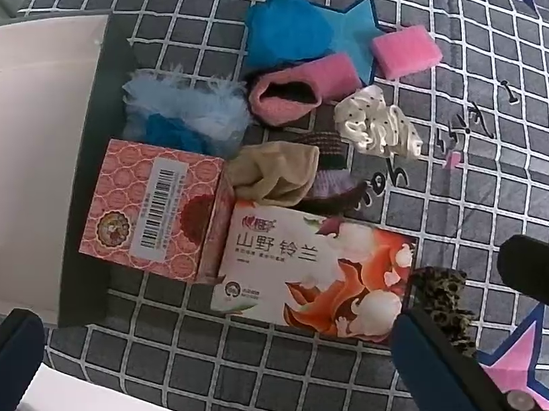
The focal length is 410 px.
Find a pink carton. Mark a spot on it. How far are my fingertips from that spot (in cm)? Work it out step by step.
Where the fingertips would meet: at (215, 302), depth ≈ 13.1 cm
Pink carton: at (160, 205), depth ≈ 24.3 cm
Forward = object depth − fingertip depth = 24.3 − 13.1 = 11.2 cm
Right of the fingertips ≈ -3.2 cm
Down from the fingertips ≈ -2.9 cm
Straight-line distance = √(forward² + right² + down²) = √(11.2² + (-3.2)² + (-2.9)²) = 12.0 cm
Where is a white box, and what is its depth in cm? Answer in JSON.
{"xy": [23, 117], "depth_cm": 43.4}
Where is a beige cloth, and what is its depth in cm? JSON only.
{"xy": [276, 171], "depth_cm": 33.3}
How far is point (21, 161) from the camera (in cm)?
42.5
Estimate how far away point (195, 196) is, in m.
0.242
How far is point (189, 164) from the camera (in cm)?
24.7
